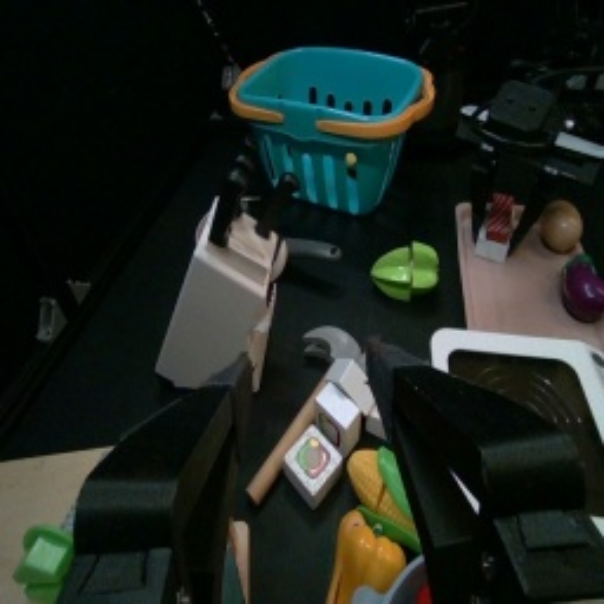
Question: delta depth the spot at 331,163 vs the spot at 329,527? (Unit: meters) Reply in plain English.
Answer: Approximately 0.190 metres.

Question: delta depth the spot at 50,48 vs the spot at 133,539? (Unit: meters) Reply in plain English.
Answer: Approximately 0.327 metres.

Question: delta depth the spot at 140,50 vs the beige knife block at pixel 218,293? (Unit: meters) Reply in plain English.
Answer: Approximately 0.228 metres.

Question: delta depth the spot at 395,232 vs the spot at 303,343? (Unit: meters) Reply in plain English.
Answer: Approximately 0.098 metres.

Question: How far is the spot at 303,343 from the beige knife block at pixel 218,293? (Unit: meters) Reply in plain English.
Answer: Just about 0.128 metres.

